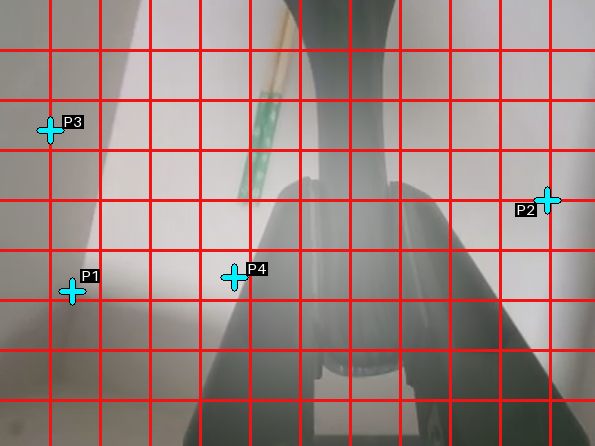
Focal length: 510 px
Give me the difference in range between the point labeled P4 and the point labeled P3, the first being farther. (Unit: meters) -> 0.055 m
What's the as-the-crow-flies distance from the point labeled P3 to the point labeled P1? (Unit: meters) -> 0.116 m
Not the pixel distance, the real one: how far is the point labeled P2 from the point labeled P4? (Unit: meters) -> 0.212 m
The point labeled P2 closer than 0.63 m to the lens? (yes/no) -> yes
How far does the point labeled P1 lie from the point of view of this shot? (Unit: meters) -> 0.350 m
